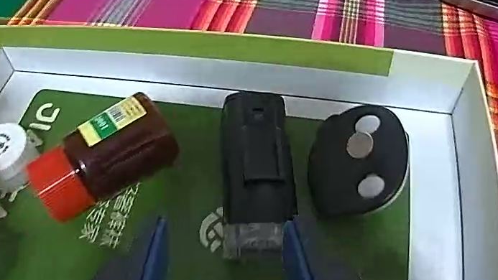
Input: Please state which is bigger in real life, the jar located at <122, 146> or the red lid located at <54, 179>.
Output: The jar.
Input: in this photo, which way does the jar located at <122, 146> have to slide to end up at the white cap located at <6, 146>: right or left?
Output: Left.
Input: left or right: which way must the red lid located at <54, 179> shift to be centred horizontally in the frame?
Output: Right.
